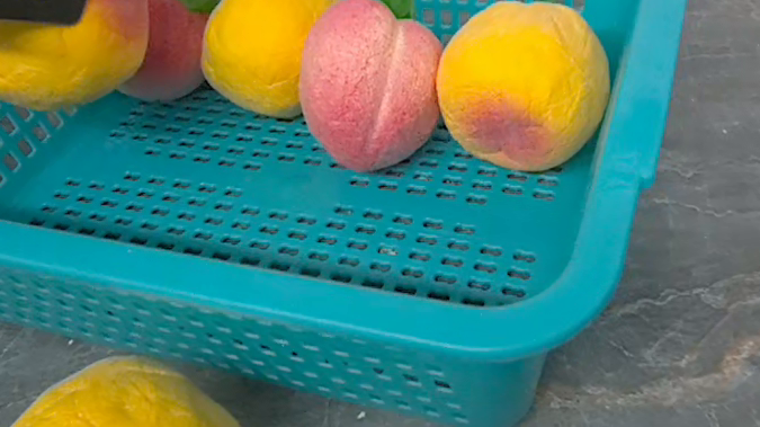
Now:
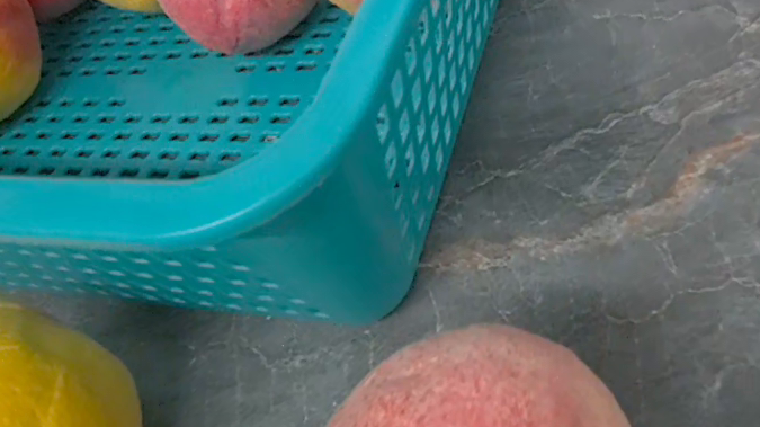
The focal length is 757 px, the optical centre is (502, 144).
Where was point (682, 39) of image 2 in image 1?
[730, 236]
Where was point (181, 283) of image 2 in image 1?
[313, 378]
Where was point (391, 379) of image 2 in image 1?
out of view
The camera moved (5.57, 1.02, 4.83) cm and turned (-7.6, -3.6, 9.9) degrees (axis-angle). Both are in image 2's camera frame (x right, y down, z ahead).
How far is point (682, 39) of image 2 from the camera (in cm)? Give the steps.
In image 1: (730, 236)
Lens distortion: small
Without the rotation = (730, 236) rotated by (7.6, 3.6, -9.9) degrees = (786, 91)
Disparity in x = 786 − 682 = 104 px
Pixels from centre = 786 − 502 = 284 px
Depth = (focal length × move right − pixels from centre × move ahead) / disparity = (757 × 5.57 − 284 × 4.83) / 104 = (4216.49 − 1371.72) / 104 = 2844.77 / 104 = 27.4 cm
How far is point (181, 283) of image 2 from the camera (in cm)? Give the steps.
In image 1: (313, 378)
Lens distortion: small, but non-square pixels can throw off triangulation
Depth by eye ≈ 21.9 cm
